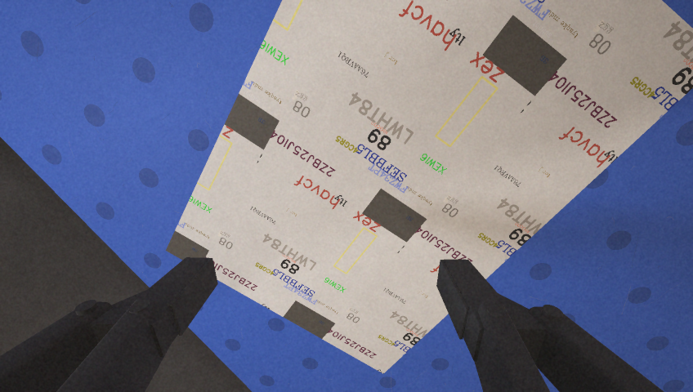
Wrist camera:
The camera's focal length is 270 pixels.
How far is the spot at (533, 47) from the spot at (253, 95) in m? Digits only. Answer: 0.160
Please compare the spot at (533, 47) and the spot at (269, 242) and say which is nearer to the camera. Answer: spot at (533, 47)
Find the depth of the spot at (315, 368). Answer in m. Digits only. Answer: 0.245
Need depth of the spot at (409, 233) from the camera. Answer in m. Digits only. Answer: 0.190
The spot at (627, 194) — depth in m? Digits only. Answer: 0.168
Give the depth of the spot at (364, 58) relative to the camera. Answer in m. Digits only. Answer: 0.155
please estimate depth for the spot at (253, 95)
Answer in m. Digits only. Answer: 0.167
